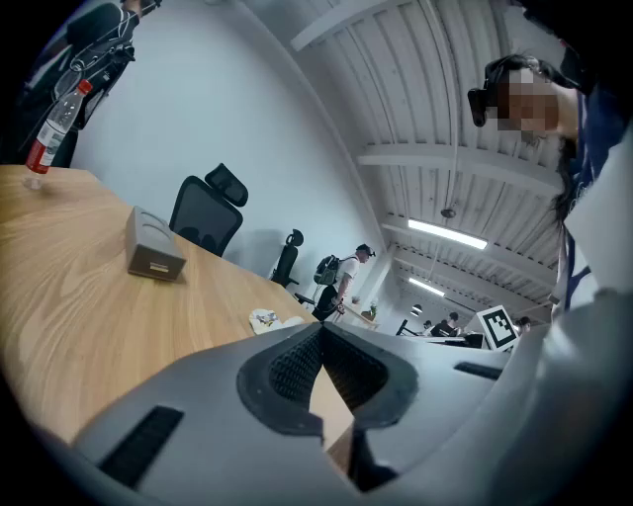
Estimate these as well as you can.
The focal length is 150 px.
Distance of the spot at pixel x=438, y=309 relative to the wipe pack near x=264, y=319?

234.0 inches

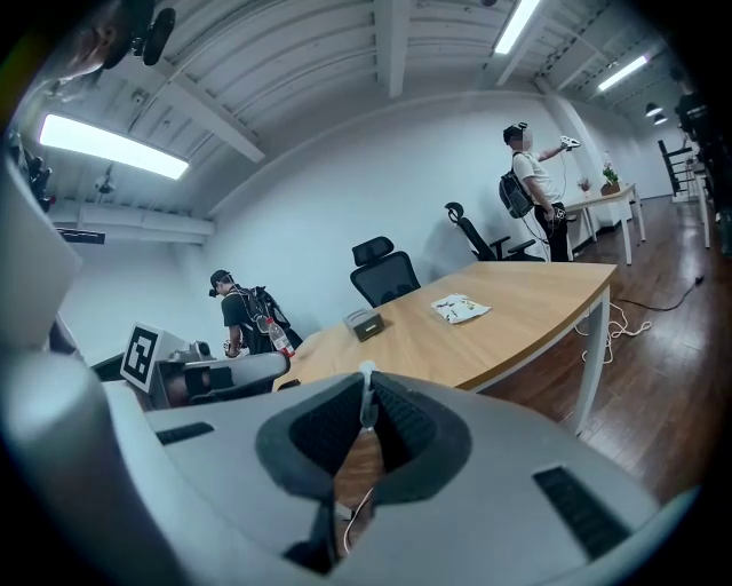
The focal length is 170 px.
Distance of the spot at pixel x=427, y=232 relative to the spot at pixel x=348, y=269?

36.0 inches

